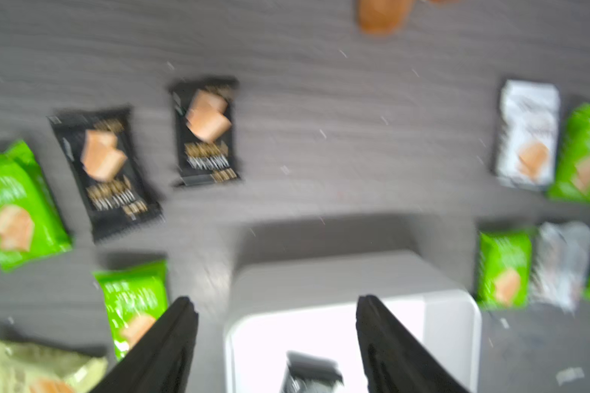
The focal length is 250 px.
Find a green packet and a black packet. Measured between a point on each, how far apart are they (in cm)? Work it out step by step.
Green packet: pixel (0, 180), depth ≈ 17.8 cm
Black packet: pixel (119, 200), depth ≈ 18.9 cm
Gap in the image plane ≈ 7.8 cm
Depth gap = 18.9 − 17.8 = 1.1 cm
Distance = √(gap in the image plane² + depth gap²) = √(7.8² + 1.1²) = 7.9 cm
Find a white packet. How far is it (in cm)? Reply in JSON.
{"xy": [531, 101], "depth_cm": 22.1}
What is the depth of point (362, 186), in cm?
22.1
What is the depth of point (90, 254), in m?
0.205
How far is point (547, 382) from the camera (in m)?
0.273
